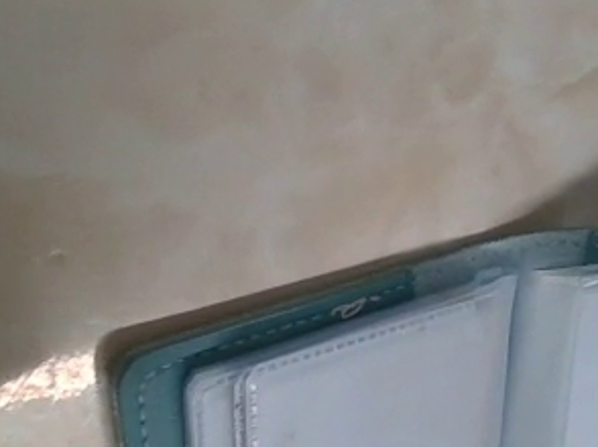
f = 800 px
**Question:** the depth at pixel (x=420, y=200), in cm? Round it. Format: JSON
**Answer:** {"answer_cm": 14}

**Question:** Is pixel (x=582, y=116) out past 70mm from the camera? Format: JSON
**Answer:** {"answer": true}

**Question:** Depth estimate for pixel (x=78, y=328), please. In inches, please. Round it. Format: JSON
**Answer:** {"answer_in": 4}

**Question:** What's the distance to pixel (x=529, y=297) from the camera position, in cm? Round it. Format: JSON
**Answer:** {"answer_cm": 16}

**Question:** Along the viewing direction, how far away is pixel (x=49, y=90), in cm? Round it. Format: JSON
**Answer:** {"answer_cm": 10}

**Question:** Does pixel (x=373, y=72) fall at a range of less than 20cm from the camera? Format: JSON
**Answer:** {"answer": true}

